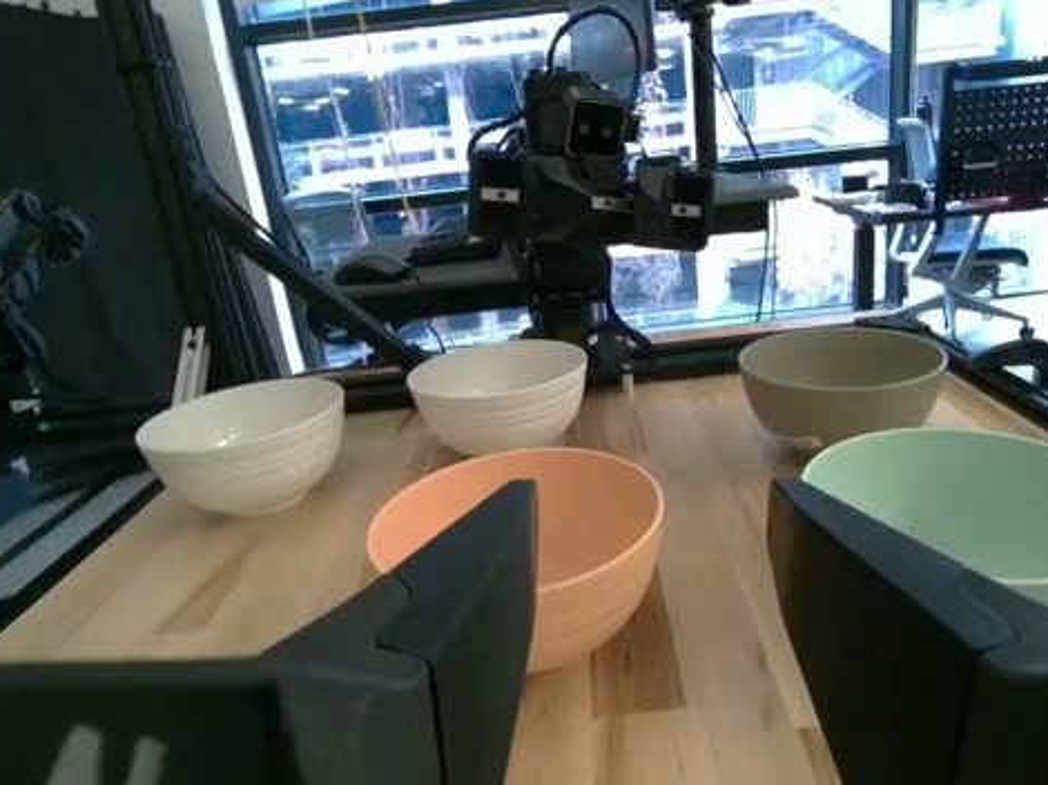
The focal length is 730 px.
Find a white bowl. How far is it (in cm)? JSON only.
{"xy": [487, 373], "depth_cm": 67.4}
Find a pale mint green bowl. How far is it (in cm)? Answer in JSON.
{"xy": [993, 496], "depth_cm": 39.2}
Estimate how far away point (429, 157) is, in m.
3.570
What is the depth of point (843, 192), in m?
2.816
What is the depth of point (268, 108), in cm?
350.5
